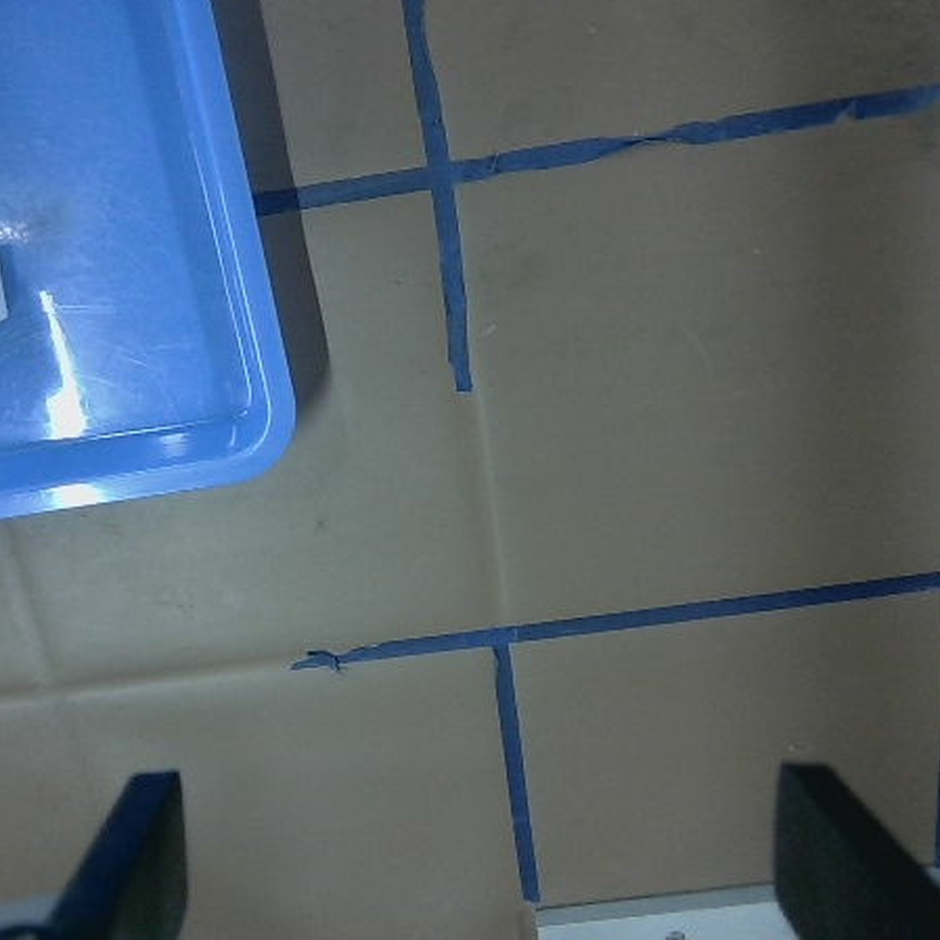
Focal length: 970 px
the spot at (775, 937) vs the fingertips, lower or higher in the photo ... lower
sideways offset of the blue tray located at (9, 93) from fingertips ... left by 19 cm
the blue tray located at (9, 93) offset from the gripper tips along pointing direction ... 28 cm
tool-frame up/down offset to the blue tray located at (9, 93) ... up by 18 cm
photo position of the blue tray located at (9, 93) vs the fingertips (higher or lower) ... higher
